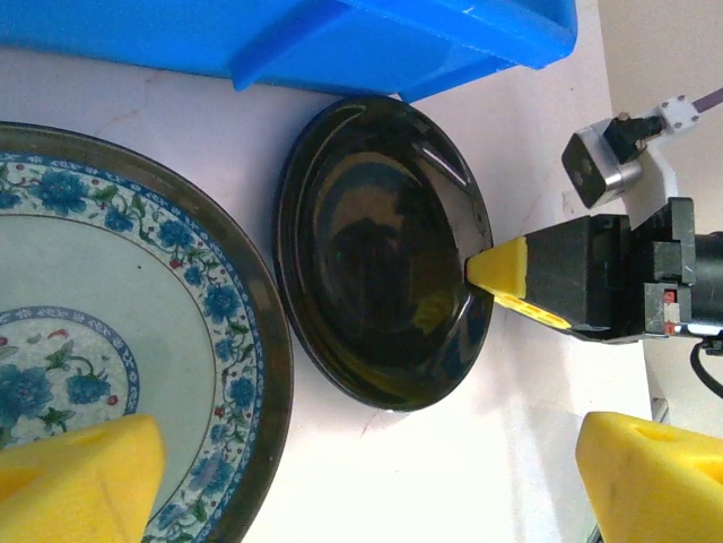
In this photo, of point column 366, row 77 and point column 499, row 179, the more distant one is point column 499, row 179.
Comparing how far point column 334, row 105 and point column 555, row 71 are from the camera, the farther is point column 555, row 71.
The distance between the lens and point column 301, row 127 is 19.9 cm.
Point column 499, row 179 and point column 555, row 71 sit about 15.8 cm from each other.
The z-distance from the camera to point column 501, row 203 is 31.7 cm.
The scene depth at point column 507, row 58 is 16.4 cm.
Point column 334, row 105 and point column 366, row 77 are 1.9 cm apart.
